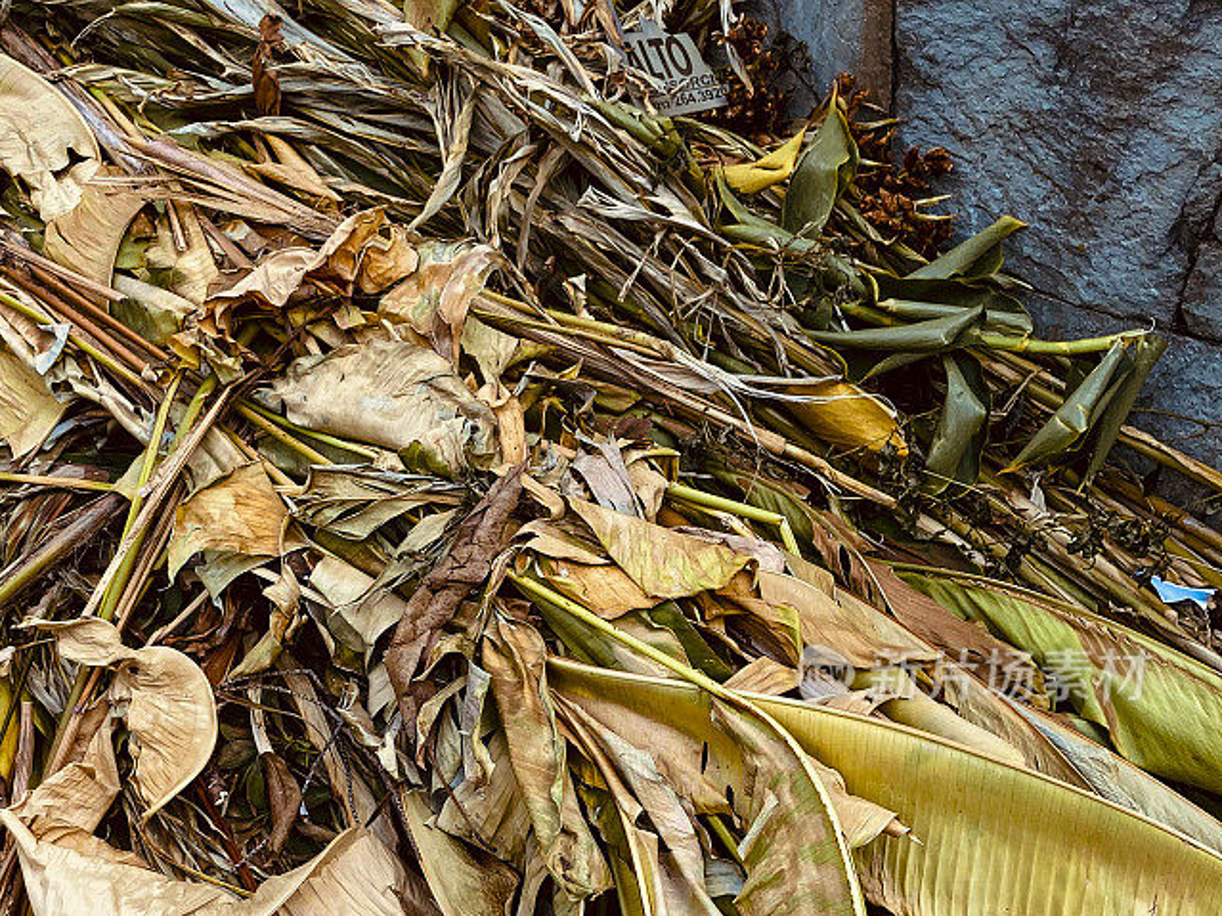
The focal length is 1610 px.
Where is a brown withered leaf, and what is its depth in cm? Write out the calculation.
Position in the image: (450, 589)
Edges: (398, 706), (517, 467)
Span in pixels = sqrt((517 - 398)^2 + (706 - 467)^2) = 267 px
True span: about 20.9 cm
Distance from the camera = focal length * true span / span in pixels = 1610 * 20.9 / 267 = 126.0 cm
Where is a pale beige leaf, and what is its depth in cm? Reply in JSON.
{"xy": [199, 915], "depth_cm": 122.4}
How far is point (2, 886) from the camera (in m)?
1.372
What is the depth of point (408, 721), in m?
1.268
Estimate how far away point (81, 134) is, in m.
1.504
